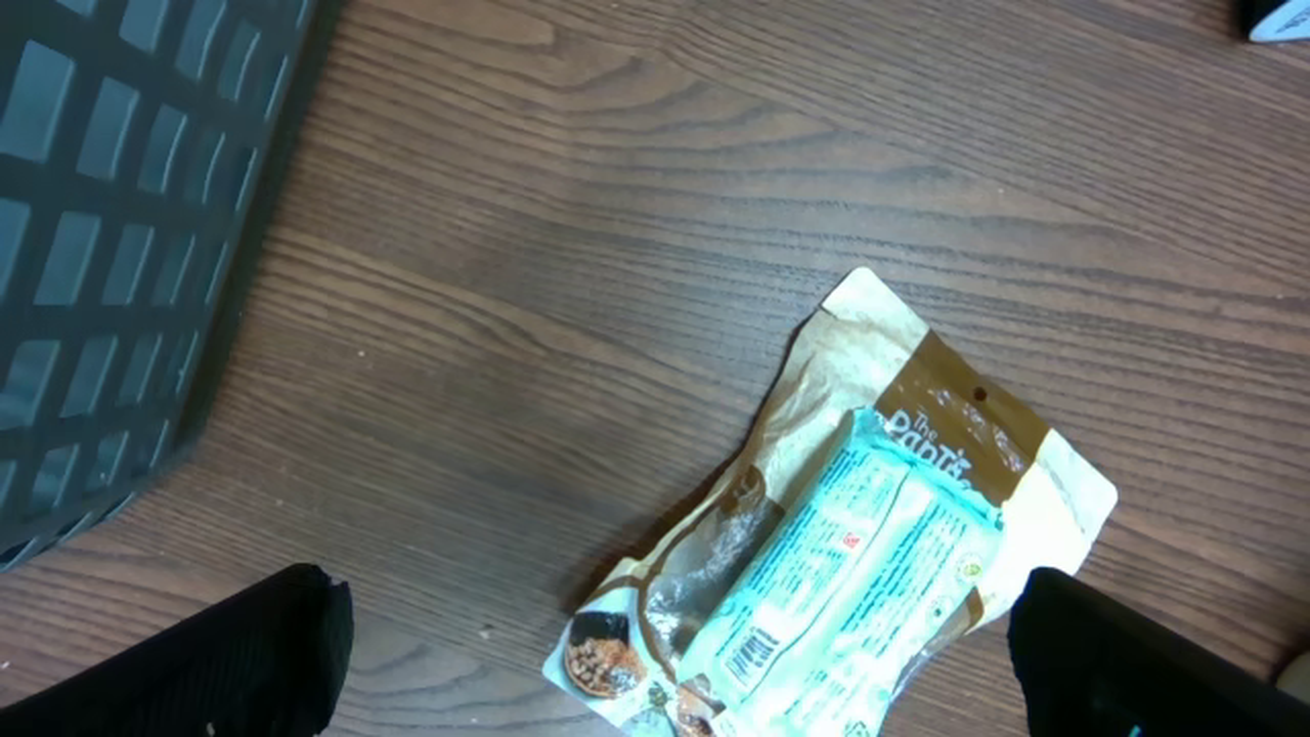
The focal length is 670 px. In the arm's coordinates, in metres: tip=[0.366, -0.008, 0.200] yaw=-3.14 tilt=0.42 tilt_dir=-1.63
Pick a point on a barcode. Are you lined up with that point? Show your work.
Barcode: pixel (752, 656)
Going straight down, the gripper lands at: (642, 427)
Offset right in the image ≈ 0.042 m
Offset up in the image ≈ -0.082 m
Image right, in the arm's axes = (cos(yaw), sin(yaw)) = (cos(-3.14), sin(-3.14)) = (-1.000, -0.002)
Image up, in the arm's axes = (-sin(yaw), cos(yaw)) = (0.002, -1.000)
Move = offset right × image right + offset up × image up = 0.042 × (-1.000, -0.002) + (-0.082) × (0.002, -1.000) = (-0.042, 0.082) m
Target = tip + move = (0.366, -0.008) + (-0.042, 0.082) = (0.324, 0.074) m
Distance to move = √((-0.042)² + 0.082²) = 0.092 m
Lined up (within 0.02 m)? 0.092 ≥ 0.02, so no
